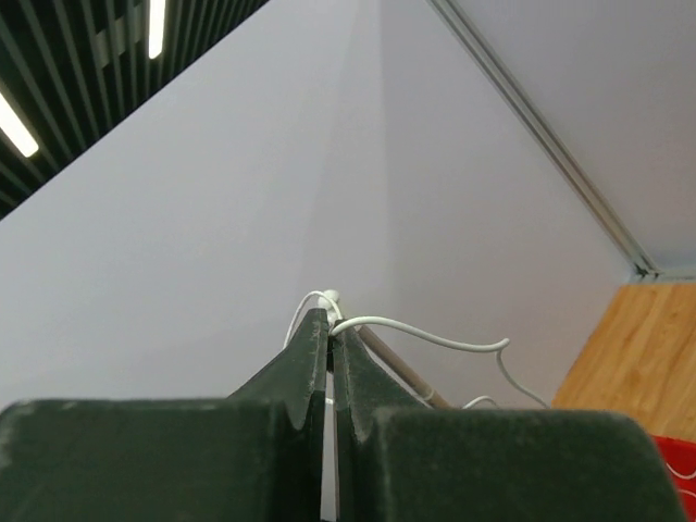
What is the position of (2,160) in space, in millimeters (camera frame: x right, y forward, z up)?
(-2102, 2769, 613)

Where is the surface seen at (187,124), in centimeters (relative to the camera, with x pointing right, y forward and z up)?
(-25.1, 72.6, 21.3)

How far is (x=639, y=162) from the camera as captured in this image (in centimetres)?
92.0

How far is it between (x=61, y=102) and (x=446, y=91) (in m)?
2.807

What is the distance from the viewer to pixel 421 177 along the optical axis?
0.892 m

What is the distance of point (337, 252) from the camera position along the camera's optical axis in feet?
2.669

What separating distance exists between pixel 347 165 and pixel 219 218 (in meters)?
0.246

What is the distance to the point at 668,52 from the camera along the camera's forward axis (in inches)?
29.48

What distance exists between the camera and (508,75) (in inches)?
37.80

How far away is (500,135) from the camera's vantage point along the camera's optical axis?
0.975 metres

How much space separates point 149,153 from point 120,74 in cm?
298.2

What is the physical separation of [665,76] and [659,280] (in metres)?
0.472

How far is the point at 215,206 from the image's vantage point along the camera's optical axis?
2.413 ft

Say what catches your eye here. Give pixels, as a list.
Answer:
- cable [430, 338]

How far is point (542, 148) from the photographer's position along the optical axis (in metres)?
1.015

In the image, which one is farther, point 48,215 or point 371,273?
point 371,273

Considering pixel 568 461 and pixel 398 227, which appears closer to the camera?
pixel 568 461

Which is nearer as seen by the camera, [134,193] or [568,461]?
[568,461]
